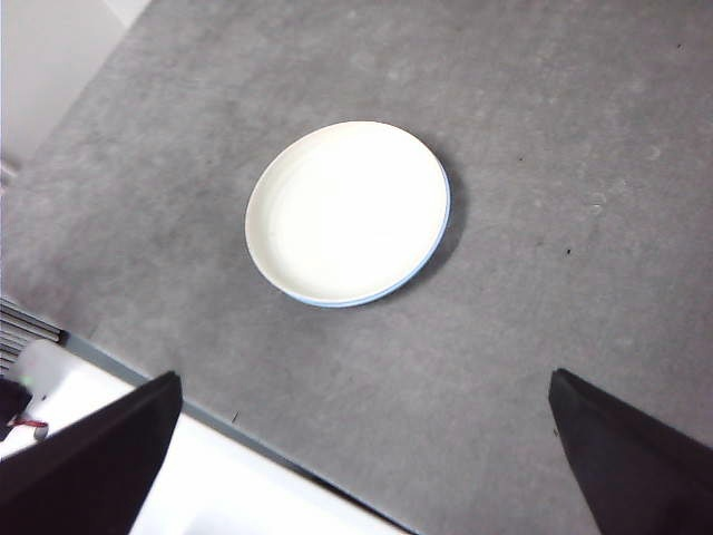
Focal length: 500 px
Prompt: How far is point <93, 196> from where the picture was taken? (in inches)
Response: 26.0 in

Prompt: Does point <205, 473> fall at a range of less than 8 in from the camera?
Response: no

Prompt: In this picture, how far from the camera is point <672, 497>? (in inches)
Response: 3.2 in

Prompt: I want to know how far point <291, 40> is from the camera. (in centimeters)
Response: 66.9 cm

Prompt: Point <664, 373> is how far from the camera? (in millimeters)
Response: 363 mm

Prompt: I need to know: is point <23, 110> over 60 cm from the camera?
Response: yes

